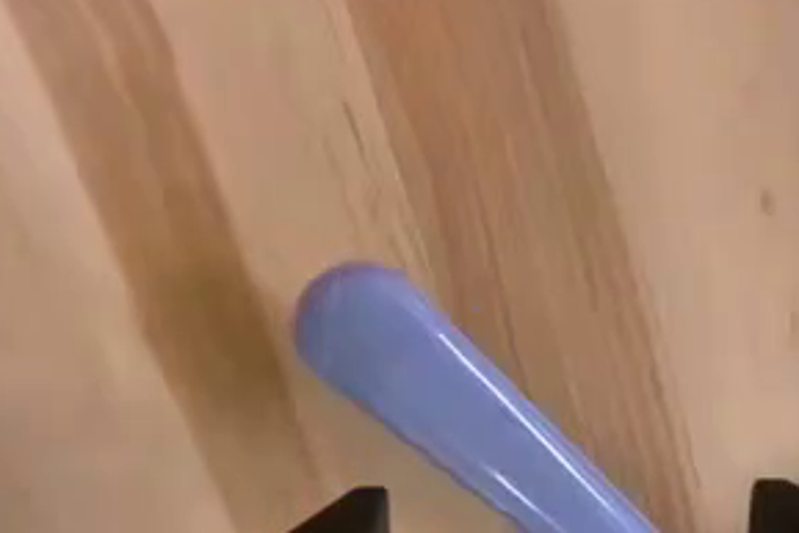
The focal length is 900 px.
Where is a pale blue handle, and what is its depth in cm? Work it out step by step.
Pixel: (382, 343)
Edge pixels: (473, 491), (542, 415)
Span in pixels = √((542 − 473)² + (491 − 415)²) = 103 px
Physical span ≈ 1.6 cm
Distance from the camera = focal length × physical span ÷ span in pixels = 900 × 1.6 ÷ 103 = 14.0 cm
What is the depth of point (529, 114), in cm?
13.6
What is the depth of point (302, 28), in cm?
12.5
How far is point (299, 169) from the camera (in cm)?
13.1
